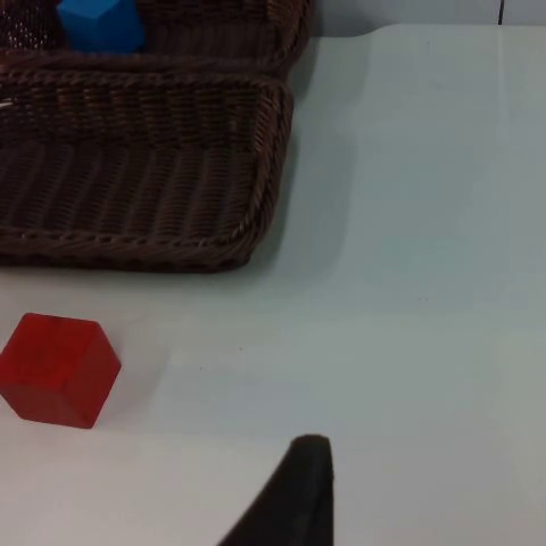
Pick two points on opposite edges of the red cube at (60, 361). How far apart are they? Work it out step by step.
True span ≈ 6.5 cm
Edges: (52, 423), (66, 318)
Apparent span = √((66 − 52)² + (423 − 318)²) = 106 px
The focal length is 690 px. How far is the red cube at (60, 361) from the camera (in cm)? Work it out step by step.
Depth = focal length × true span / apparent span = 690 × 6.5 / 106 = 42.3 cm
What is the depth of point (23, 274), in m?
0.515
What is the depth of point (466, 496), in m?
0.398
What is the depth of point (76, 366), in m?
0.407
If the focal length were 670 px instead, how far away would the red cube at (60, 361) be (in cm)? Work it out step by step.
Depth = focal length × true span / apparent span = 670 × 6.5 / 106 = 41.1 cm
